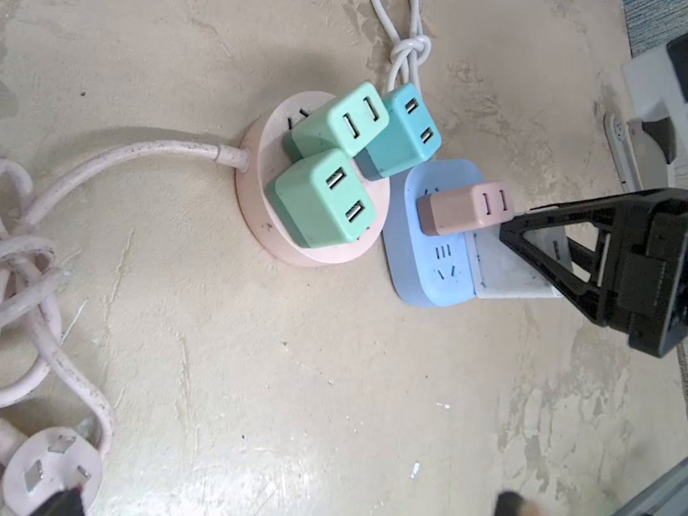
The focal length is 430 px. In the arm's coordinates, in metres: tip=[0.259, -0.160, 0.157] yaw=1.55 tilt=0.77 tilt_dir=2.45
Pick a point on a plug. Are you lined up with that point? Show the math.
Plug: at (319, 196)
Spot straight below the gripper: (133, 359)
Error right in the picture ≈ 0.066 m
Error up in the picture ≈ 0.073 m
Picture right, in the arm's axes = (cos(yaw), sin(yaw)) = (cos(1.55), sin(1.55)) = (0.021, 1.000)
Picture up, in the arm's axes = (-sin(yaw), cos(yaw)) = (-1.000, 0.021)
Move = error right × picture right + error up × picture up = 0.066 × (0.021, 1.000) + 0.073 × (-1.000, 0.021) = (-0.072, 0.068) m
Goal = tip + move = (0.259, -0.160) + (-0.072, 0.068) = (0.187, -0.092) m
Distance to move = √((-0.072)² + 0.068²) = 0.099 m
Lined up (within 0.02 m)? 0.099 ≥ 0.02, so no
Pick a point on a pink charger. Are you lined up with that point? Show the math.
Pink charger: at (469, 207)
Spot straight below the gripper: (133, 359)
Error right in the picture ≈ 0.191 m
Error up in the picture ≈ 0.078 m
Picture right, in the arm's axes = (cos(yaw), sin(yaw)) = (cos(1.55), sin(1.55)) = (0.021, 1.000)
Picture up, in the arm's axes = (-sin(yaw), cos(yaw)) = (-1.000, 0.021)
Move = error right × picture right + error up × picture up = 0.191 × (0.021, 1.000) + 0.078 × (-1.000, 0.021) = (-0.074, 0.193) m
Goal = tip + move = (0.259, -0.160) + (-0.074, 0.193) = (0.185, 0.033) m
Distance to move = √((-0.074)² + 0.193²) = 0.207 m
Lined up (within 0.02 m)? 0.207 ≥ 0.02, so no
